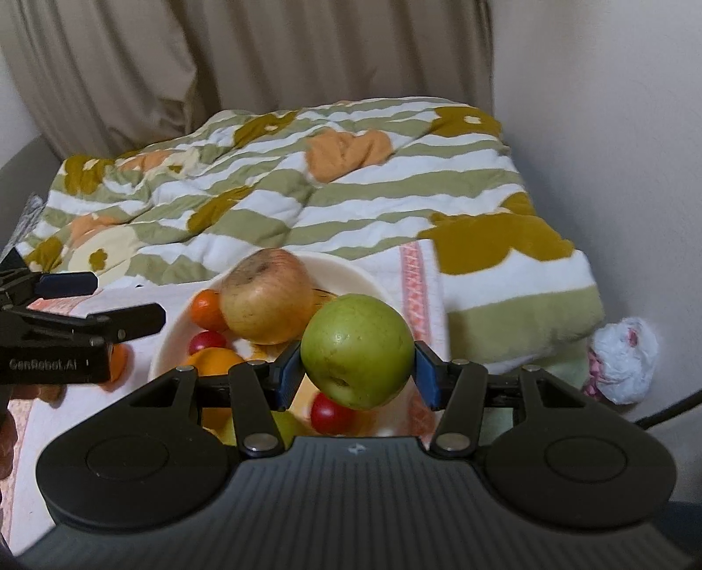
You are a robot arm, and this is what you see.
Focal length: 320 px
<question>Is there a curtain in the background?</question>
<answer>Yes, there is</answer>
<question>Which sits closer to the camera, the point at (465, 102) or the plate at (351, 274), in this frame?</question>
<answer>plate at (351, 274)</answer>
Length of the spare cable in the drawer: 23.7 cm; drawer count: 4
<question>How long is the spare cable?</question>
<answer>23.7 cm</answer>
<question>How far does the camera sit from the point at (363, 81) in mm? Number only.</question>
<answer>1144</answer>
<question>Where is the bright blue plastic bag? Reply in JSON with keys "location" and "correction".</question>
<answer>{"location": "by the wall on the right", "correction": "the bag is whitish, not bright blue"}</answer>
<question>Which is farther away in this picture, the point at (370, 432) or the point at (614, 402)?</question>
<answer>point at (614, 402)</answer>
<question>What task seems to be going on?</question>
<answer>Picking up a green fruit</answer>
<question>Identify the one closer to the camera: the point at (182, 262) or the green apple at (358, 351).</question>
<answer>green apple at (358, 351)</answer>
